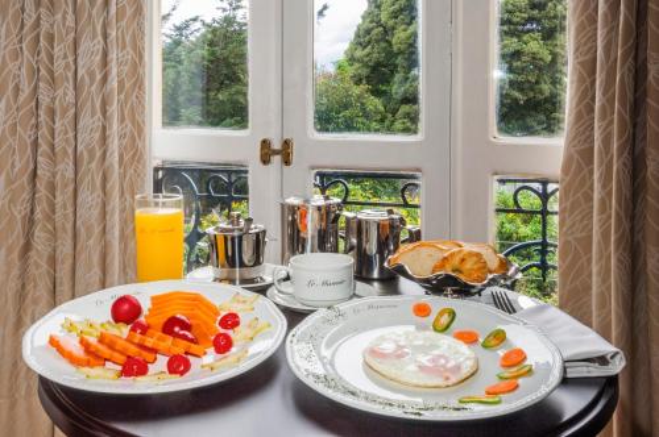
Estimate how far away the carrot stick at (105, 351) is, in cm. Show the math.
Edges: (80, 339), (123, 363)
Physical size ~ 6.7 cm
Size in the image = sqrt((123 - 80)**2 + (363 - 339)**2) = 49 px
Focal length ~ 600 px
Depth = focal length * physical size / size in the image = 600 * 6.7 / 49 = 82.0 cm
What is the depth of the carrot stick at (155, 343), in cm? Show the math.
Edges: (128, 332), (184, 354)
Physical size ~ 8.2 cm
Size in the image = sqrt((184 - 128)**2 + (354 - 332)**2) = 60 px
Depth = focal length * physical size / size in the image = 600 * 8.2 / 60 = 82.0 cm
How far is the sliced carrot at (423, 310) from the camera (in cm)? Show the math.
Edges: (412, 309), (431, 309)
Physical size ~ 3.2 cm
Size in the image = 431 - 412 = 19 px
Depth = focal length * physical size / size in the image = 600 * 3.2 / 19 = 101.1 cm
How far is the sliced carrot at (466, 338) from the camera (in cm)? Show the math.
Edges: (453, 334), (479, 338)
Physical size ~ 3.9 cm
Size in the image = sqrt((479 - 453)**2 + (338 - 334)**2) = 26 px
Depth = focal length * physical size / size in the image = 600 * 3.9 / 26 = 90.0 cm
